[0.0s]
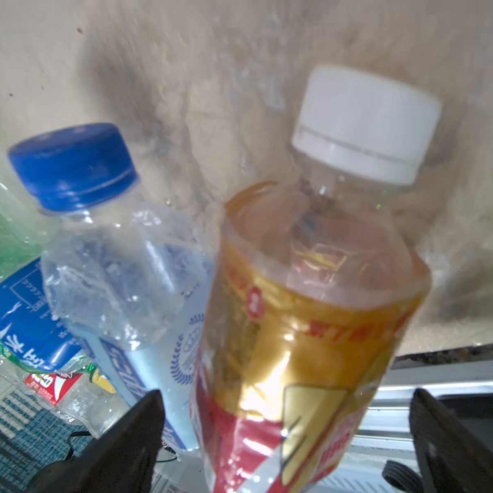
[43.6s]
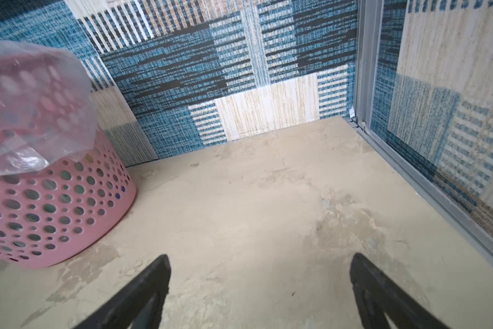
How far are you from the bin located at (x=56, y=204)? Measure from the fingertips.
The gap is 32.1 cm.

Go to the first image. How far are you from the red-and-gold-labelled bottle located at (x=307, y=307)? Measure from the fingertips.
5.3 cm from the fingertips.

